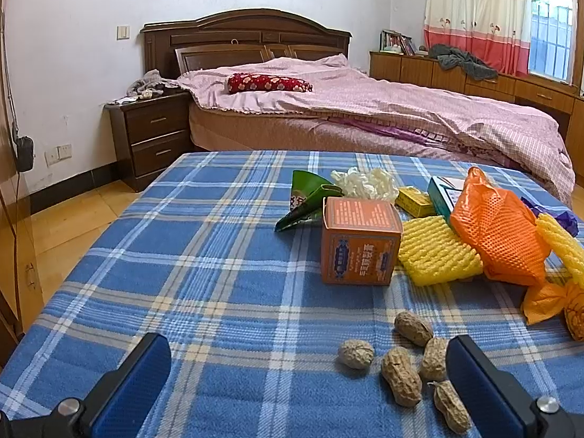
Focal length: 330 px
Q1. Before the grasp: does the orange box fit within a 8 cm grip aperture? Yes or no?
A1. yes

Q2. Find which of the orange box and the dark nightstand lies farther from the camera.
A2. the dark nightstand

